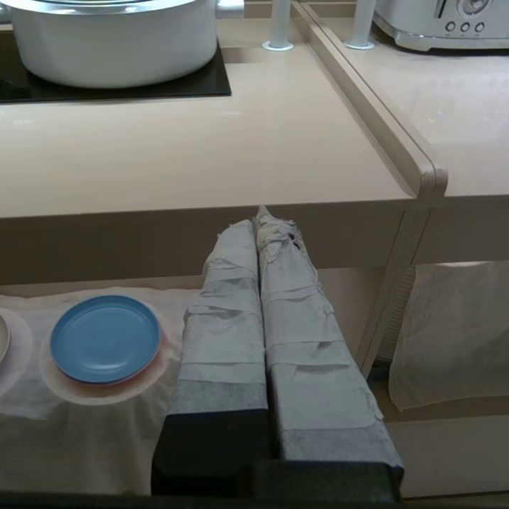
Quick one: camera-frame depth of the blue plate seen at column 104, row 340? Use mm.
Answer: It's roughly 833 mm from the lens.
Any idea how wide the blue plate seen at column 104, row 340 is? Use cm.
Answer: Approximately 19.3 cm.
